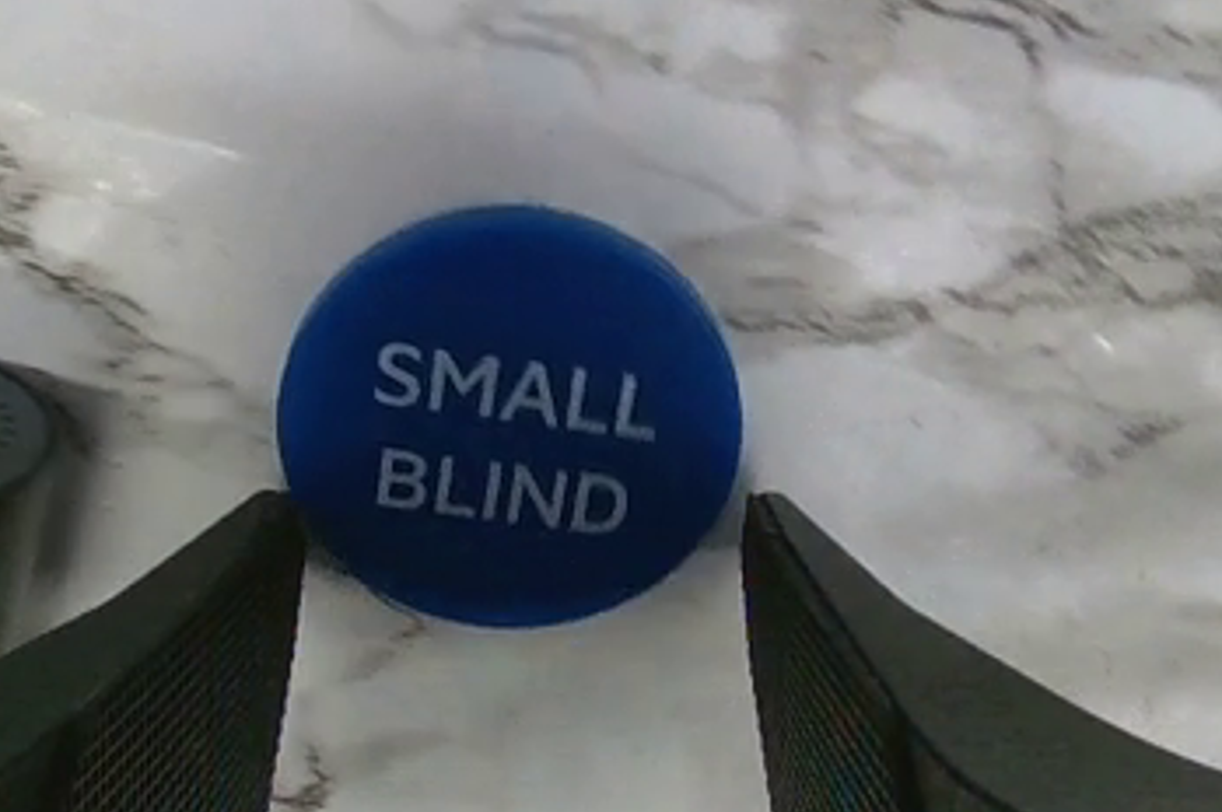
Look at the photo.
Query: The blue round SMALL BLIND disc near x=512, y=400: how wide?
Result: About 4.7 cm across.
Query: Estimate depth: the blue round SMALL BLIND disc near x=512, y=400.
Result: Its depth is about 13.9 cm.
